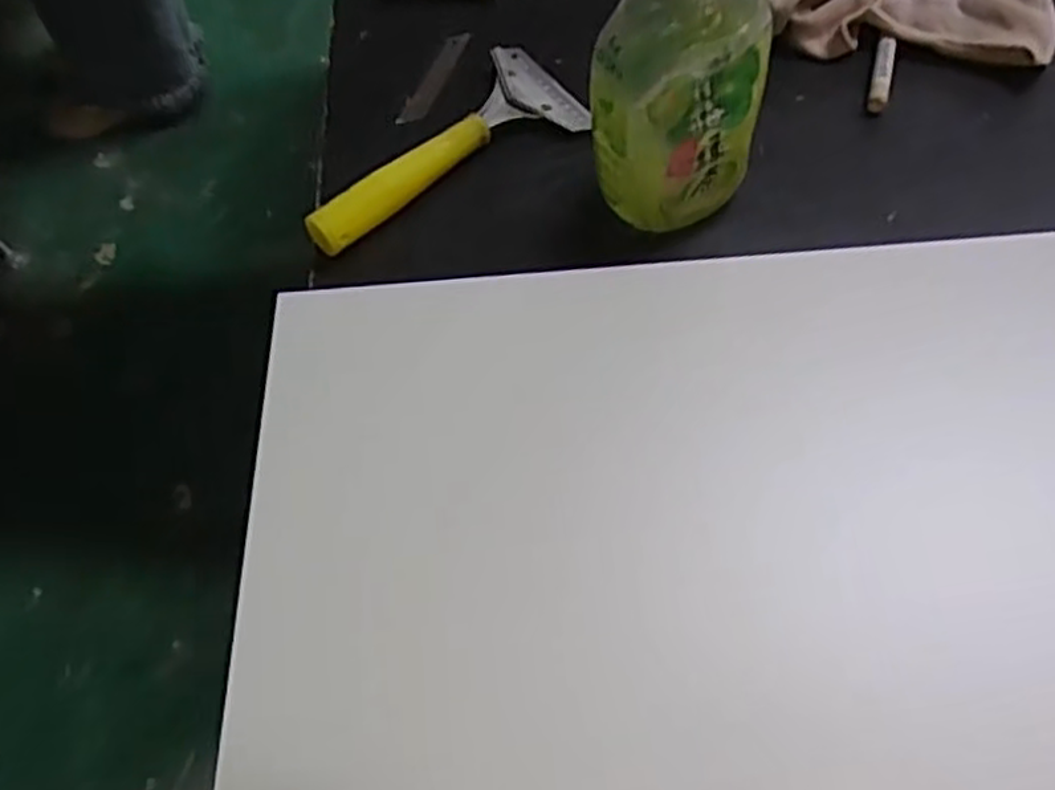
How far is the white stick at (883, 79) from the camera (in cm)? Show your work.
Edges: (889, 36), (875, 114)
True size ~ 5.6 cm
Apparent size = sqrt((889 - 875)**2 + (114 - 36)**2) = 79 px
Focal length ~ 880 px
Distance from the camera = focal length * true size / apparent size = 880 * 5.6 / 79 = 62.4 cm
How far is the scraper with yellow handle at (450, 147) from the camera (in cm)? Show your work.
Edges: (305, 228), (573, 95)
True size ~ 20.2 cm
Apparent size = sqrt((573 - 305)**2 + (228 - 95)**2) = 299 px
Distance from the camera = focal length * true size / apparent size = 880 * 20.2 / 299 = 59.5 cm
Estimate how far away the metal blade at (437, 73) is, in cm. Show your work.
Edges: (464, 33), (405, 124)
True size ~ 8.0 cm
Apparent size = sqrt((464 - 405)**2 + (124 - 33)**2) = 108 px
Distance from the camera = focal length * true size / apparent size = 880 * 8.0 / 108 = 65.2 cm
